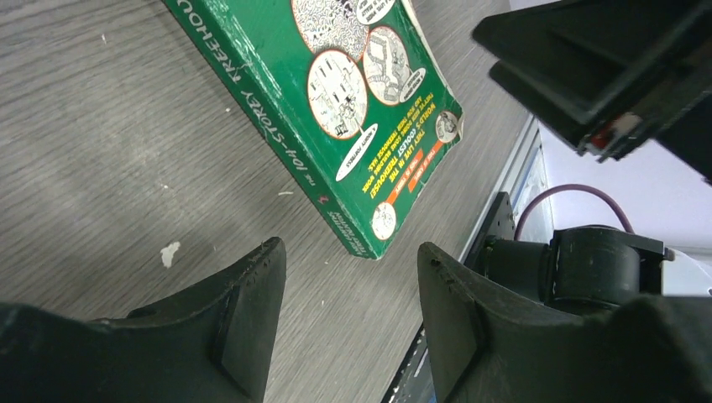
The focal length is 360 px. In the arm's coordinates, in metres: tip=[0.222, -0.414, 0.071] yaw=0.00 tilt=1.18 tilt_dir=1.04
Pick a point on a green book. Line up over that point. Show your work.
Green book: at (325, 66)
Where the gripper would land: (268, 242)
Gap right in the picture ≈ 0.009 m
Gap up in the picture ≈ 0.086 m
Picture right, in the arm's axes = (cos(yaw), sin(yaw)) = (cos(0.00), sin(0.00)) = (1.000, 0.000)
Picture up, in the arm's axes = (-sin(yaw), cos(yaw)) = (0.000, 1.000)
Move = gap right · picture right + gap up · picture up = 0.009 · (1.000, 0.000) + 0.086 · (0.000, 1.000) = (0.009, 0.086) m
Target = tip + move = (0.222, -0.414) + (0.009, 0.086) = (0.231, -0.328) m
Length of the move = √(0.009² + 0.086²) = 0.086 m
Lined up to begin with (within 0.02 m)? 0.086 ≥ 0.02, so no
